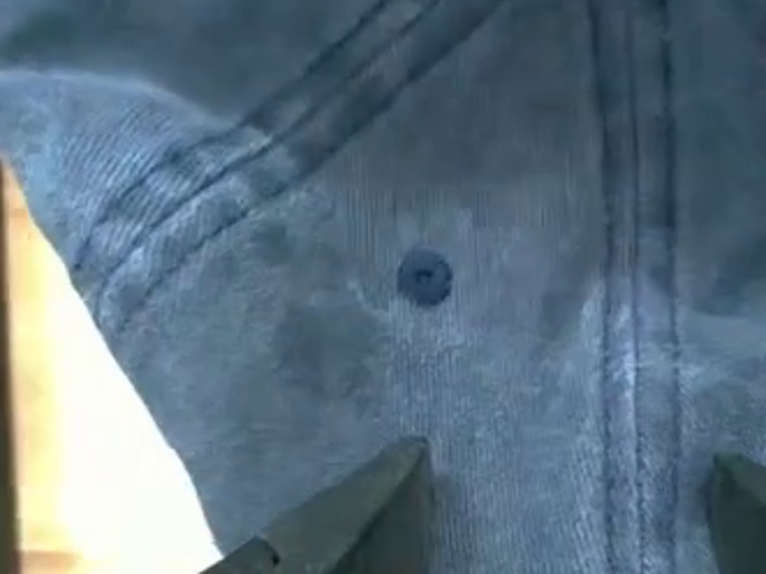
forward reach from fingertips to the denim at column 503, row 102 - 2.8 centimetres
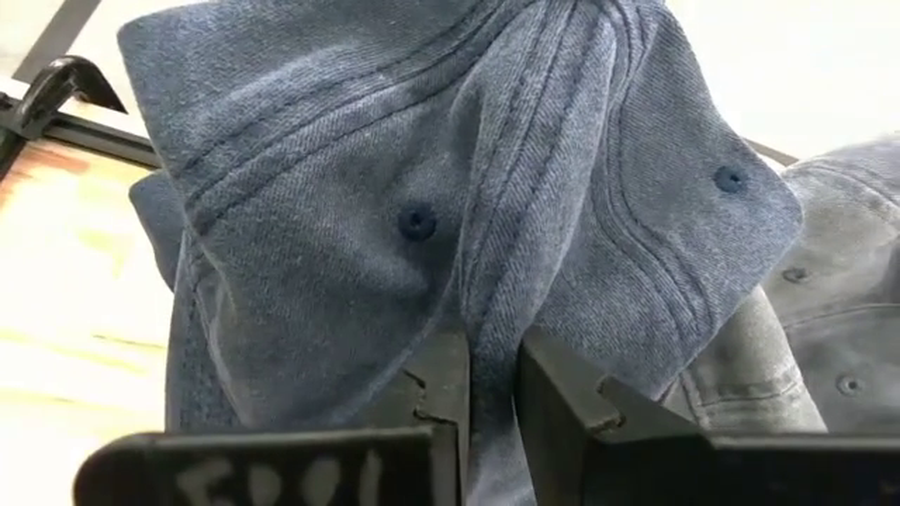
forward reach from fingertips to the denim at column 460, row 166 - 1.3 centimetres
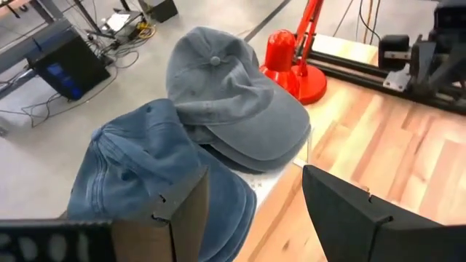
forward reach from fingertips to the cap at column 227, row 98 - 27.9 centimetres
